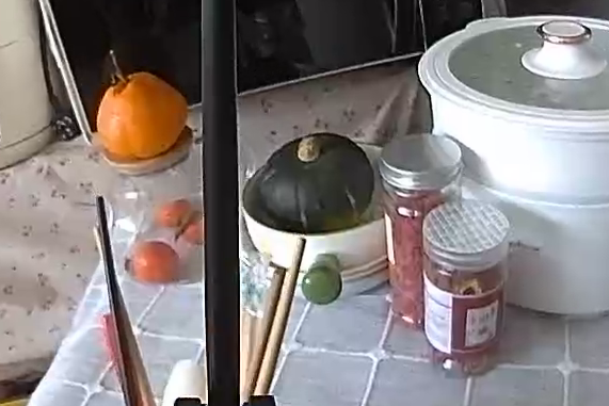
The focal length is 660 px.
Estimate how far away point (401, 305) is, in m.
0.499
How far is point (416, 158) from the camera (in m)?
0.435
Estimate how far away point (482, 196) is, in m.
0.433
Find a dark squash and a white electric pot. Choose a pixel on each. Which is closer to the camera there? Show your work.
Dark squash: at (315, 184), depth: about 53.2 cm
White electric pot: at (570, 117), depth: about 36.7 cm
Comparison: 36.7 < 53.2
Closer to the camera: white electric pot
